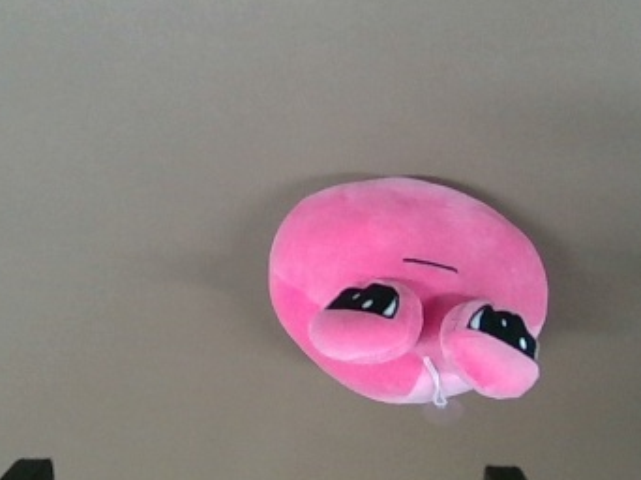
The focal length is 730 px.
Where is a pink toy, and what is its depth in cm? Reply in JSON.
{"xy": [403, 284], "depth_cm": 42.5}
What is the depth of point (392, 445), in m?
0.601
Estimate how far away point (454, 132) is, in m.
0.517
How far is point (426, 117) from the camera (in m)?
0.516
